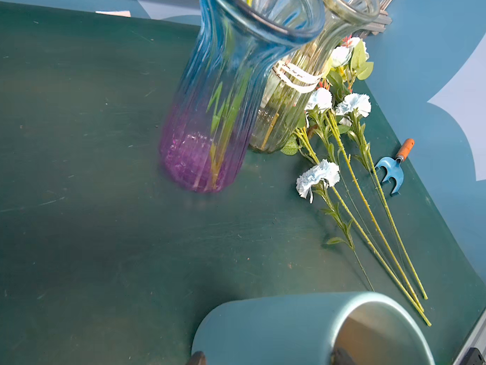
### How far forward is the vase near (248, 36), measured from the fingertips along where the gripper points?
Around 133 mm forward.

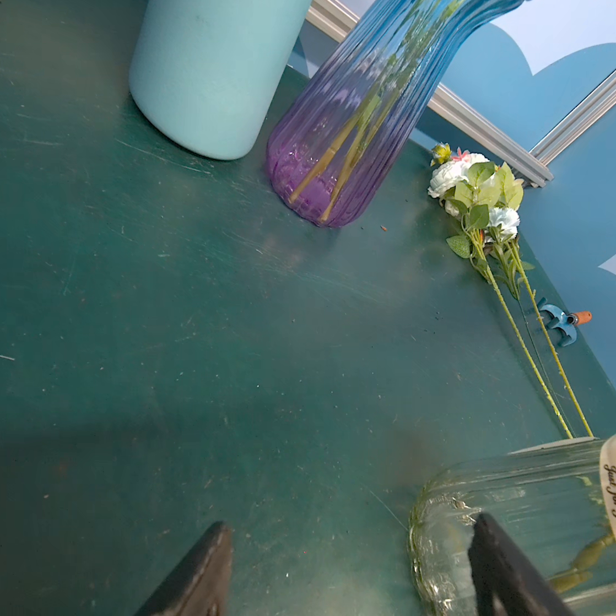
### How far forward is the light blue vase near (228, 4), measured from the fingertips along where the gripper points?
Around 205 mm forward.

